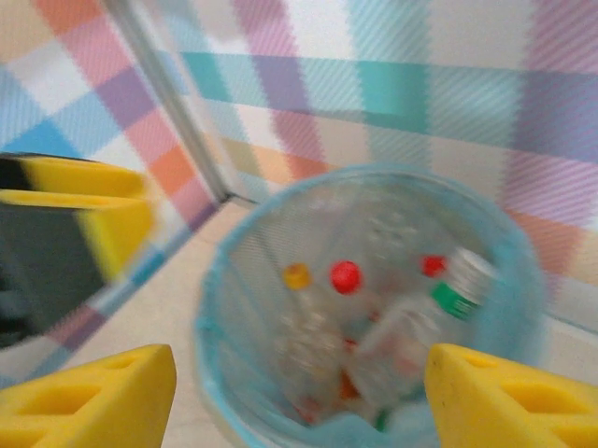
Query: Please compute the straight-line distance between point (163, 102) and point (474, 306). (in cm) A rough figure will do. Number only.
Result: 66
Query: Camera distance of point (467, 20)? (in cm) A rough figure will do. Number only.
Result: 32
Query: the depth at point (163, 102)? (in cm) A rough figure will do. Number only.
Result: 72
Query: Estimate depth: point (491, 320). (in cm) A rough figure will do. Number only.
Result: 26
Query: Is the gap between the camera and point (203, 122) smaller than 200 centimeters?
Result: yes
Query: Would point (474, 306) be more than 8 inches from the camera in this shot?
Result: yes
